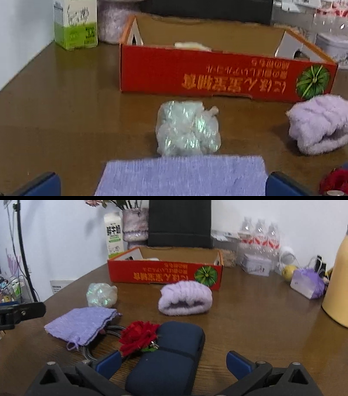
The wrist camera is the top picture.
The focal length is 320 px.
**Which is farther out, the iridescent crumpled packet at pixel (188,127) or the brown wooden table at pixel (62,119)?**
The brown wooden table, I'd say.

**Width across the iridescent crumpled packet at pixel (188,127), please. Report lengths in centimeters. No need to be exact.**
It measures about 6 cm.

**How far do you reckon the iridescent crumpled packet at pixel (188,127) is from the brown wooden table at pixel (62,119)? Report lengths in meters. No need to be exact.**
~0.17 m

